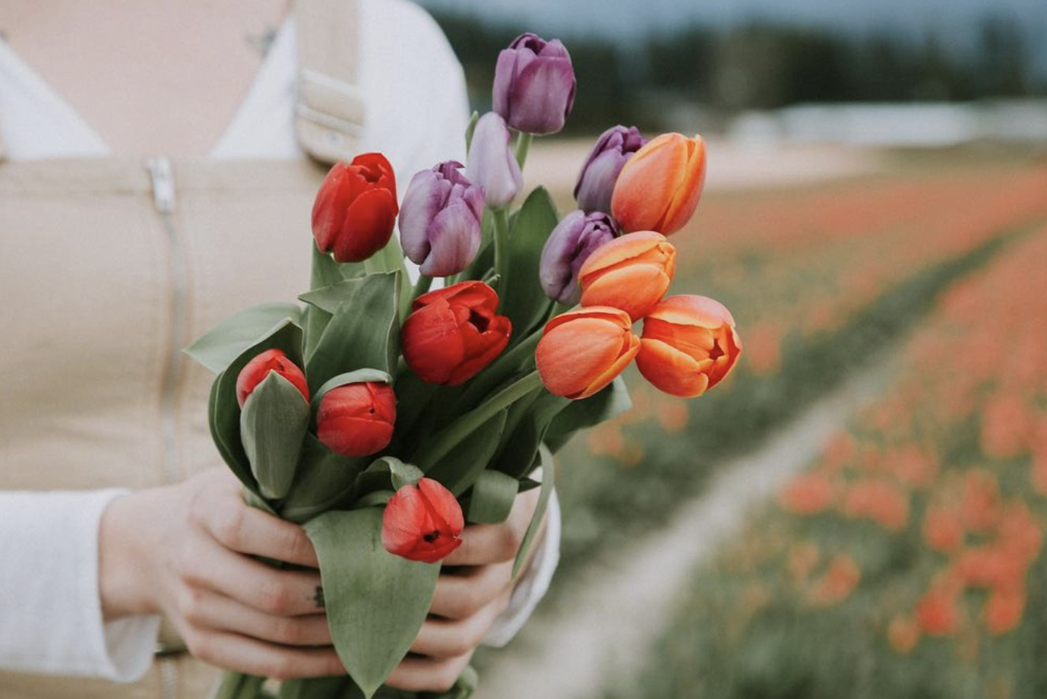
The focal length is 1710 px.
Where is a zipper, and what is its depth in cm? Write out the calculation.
Position in the image: (177, 310)
Edge pixels: (165, 156), (174, 482)
Span in the image = √((174 - 165)² + (482 - 156)²) = 326 px
Actual span ≈ 18.0 cm
Distance = focal length × actual span / span in the image = 1710 × 18.0 / 326 = 94.4 cm
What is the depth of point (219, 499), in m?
0.796
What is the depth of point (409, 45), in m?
1.029
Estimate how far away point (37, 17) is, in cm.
96.6
